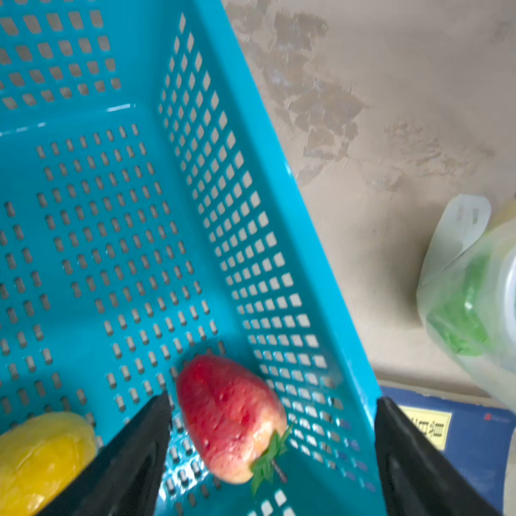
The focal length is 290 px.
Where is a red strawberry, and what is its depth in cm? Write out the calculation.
Location: (230, 418)
Opposite edges: (190, 436), (276, 394)
Size in pixels = √((276 − 190)² + (436 − 394)²) = 96 px
Physical size ≈ 5.5 cm
Distance from the camera = focal length × physical size / size in pixels = 290 × 5.5 / 96 = 16.6 cm
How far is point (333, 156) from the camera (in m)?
0.275
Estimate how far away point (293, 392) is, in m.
0.186
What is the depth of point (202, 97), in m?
0.157
